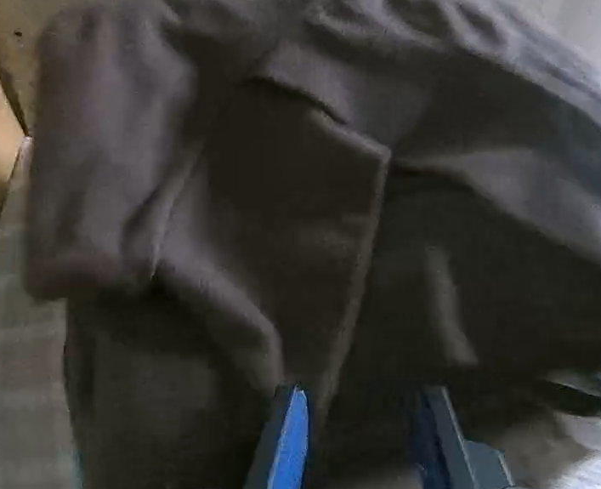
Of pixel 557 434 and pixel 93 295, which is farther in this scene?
pixel 557 434

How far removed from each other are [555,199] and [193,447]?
5.99 inches

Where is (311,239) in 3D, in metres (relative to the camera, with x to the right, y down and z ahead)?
(0.003, -0.002, 0.167)

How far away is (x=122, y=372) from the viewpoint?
0.524ft

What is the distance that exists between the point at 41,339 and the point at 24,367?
0.063 feet

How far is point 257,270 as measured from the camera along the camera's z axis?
0.163 meters

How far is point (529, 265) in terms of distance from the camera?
0.166m

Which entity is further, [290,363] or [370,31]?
[370,31]

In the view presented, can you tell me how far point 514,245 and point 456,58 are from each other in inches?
3.30

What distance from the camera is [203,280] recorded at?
156mm

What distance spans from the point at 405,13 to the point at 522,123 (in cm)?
7.5

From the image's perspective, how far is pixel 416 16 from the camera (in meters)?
0.216

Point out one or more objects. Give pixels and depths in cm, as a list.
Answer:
- folded brown garment [334, 215]: 17.0 cm

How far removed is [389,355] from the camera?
0.159 metres

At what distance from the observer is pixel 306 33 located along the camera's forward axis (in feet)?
0.665

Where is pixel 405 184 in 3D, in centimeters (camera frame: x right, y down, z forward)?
(3.6, -2.1, 17.8)

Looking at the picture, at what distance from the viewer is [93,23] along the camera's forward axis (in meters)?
0.201
